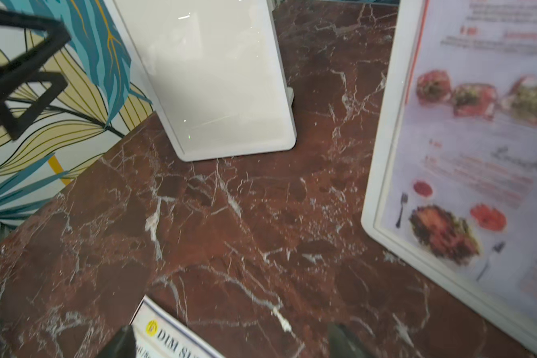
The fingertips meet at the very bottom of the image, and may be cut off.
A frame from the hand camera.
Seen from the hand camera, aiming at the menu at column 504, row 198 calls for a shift up.
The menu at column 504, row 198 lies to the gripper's right.
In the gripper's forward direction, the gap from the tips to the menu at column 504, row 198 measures six centimetres.
